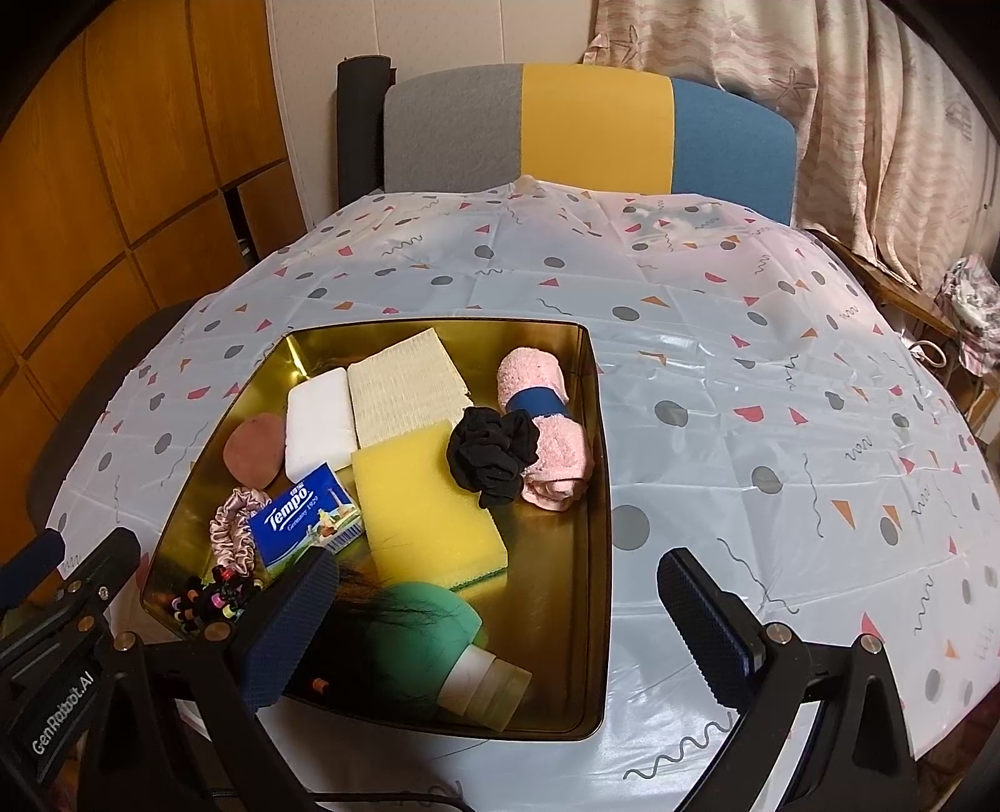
- Tell me: the brown rounded sponge at (252, 448) or the white tablecloth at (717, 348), which is nearer the camera?
= brown rounded sponge
- Tell me: the green bottle or the chair, which is nearer the camera?
= green bottle
- Tell me: the pink scrunchie at (230, 528) or the white block, which is nearer the camera?
= pink scrunchie
- Tell me: the black scrunchie at (495, 450) or the rolled pink towel, which is nearer the camera?
= black scrunchie
- Planning a pinch grasp: is the black scrunchie at (495, 450) narrower than the 9.4 cm finger gap?
= yes
- How far is the yellow sponge at (424, 506) from me, looking through this camera, in cm?
= 21.1
- What is the depth value of the blue tissue pack, in cm?
= 21.6
